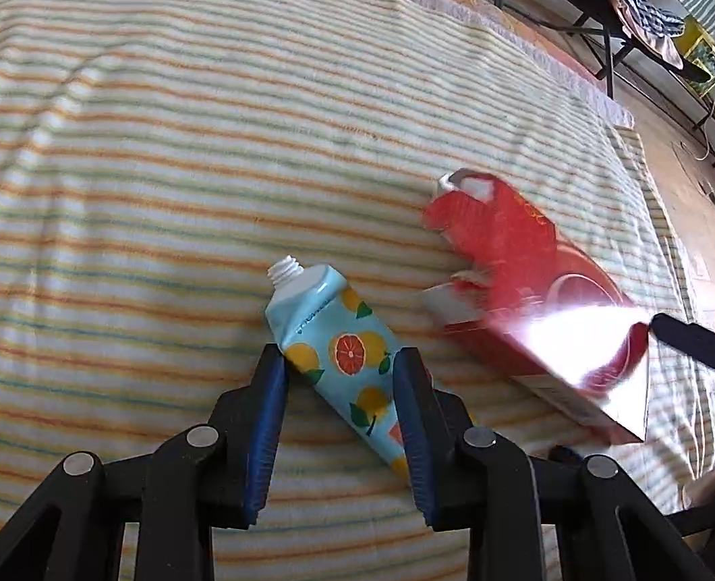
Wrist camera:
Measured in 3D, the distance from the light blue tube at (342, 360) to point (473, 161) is 0.137 metres.
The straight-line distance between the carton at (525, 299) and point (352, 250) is 0.066 metres.
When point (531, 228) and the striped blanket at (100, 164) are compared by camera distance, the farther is point (531, 228).
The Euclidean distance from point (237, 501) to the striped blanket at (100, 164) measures 0.120 metres.
